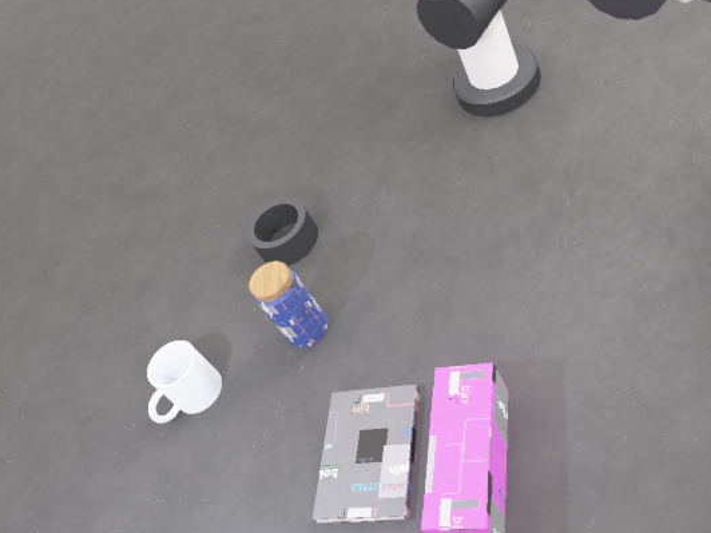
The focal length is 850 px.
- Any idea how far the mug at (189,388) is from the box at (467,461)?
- 432 millimeters
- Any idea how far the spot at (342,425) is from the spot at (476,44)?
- 598 millimeters
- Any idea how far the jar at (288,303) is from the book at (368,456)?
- 228 millimeters
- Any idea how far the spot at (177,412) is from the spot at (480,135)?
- 619 millimeters
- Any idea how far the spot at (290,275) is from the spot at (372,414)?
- 212 millimeters
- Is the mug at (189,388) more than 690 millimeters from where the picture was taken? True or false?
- true
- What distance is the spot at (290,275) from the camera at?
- 1130 millimeters
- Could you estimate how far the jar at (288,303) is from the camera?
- 1131 millimeters
